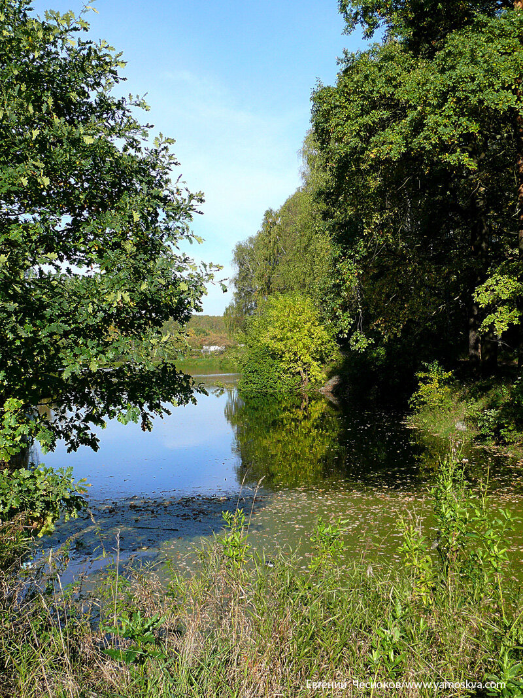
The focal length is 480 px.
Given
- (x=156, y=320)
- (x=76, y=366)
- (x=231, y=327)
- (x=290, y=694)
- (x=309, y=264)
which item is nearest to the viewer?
(x=290, y=694)

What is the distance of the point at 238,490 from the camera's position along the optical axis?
12.1 metres

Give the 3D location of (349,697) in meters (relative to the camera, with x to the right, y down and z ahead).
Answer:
(0.53, 2.08, 2.87)

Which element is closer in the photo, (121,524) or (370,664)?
(370,664)

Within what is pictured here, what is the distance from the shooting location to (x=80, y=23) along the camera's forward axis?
570 centimetres

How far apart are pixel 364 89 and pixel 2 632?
1346cm

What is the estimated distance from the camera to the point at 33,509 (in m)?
4.69

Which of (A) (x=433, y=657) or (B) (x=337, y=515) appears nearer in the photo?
(A) (x=433, y=657)

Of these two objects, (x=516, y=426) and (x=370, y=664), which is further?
(x=516, y=426)

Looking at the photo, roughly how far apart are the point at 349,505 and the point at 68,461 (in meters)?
10.8

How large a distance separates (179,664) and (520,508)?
7.82 meters

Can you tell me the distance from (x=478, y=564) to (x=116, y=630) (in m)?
2.90

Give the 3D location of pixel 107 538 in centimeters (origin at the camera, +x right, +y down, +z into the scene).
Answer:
(-274, 337, 854)

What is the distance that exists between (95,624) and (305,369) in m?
26.2

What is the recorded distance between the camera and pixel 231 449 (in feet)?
57.9

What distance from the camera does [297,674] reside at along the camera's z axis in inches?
123

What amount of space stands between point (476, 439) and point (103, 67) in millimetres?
13584

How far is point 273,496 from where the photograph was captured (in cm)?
1123

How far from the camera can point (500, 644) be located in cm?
310

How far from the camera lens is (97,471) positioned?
14930 millimetres

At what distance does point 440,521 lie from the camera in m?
4.21

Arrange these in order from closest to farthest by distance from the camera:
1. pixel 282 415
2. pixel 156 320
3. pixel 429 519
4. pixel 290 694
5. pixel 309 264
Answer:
1. pixel 290 694
2. pixel 156 320
3. pixel 429 519
4. pixel 282 415
5. pixel 309 264

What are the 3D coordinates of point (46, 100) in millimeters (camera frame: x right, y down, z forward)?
(-2371, -2742, 5297)
